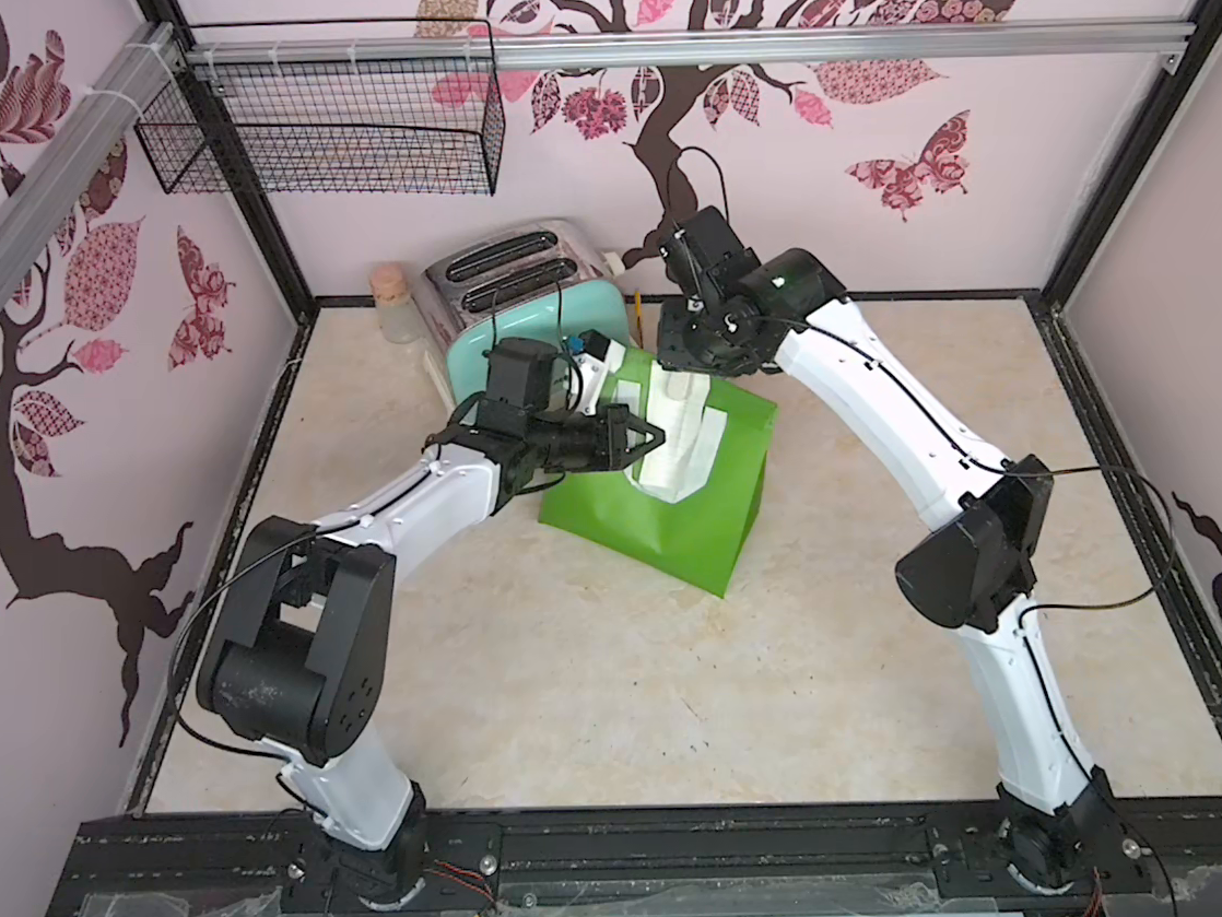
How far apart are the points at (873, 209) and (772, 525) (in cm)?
49.8
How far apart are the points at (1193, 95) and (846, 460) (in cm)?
61.9
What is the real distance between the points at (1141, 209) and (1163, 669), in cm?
60.6
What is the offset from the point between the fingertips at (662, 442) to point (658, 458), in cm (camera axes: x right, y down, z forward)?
-0.5, 1.8, -0.5
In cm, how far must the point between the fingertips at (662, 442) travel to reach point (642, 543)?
12.0
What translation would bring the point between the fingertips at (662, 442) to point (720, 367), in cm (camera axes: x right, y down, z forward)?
5.6, -8.2, -9.3
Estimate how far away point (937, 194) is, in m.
1.169
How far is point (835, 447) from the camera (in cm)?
106.5
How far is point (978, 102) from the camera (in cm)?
104.8
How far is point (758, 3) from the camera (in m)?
0.931
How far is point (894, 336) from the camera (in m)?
1.201
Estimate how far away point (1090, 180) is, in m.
1.144
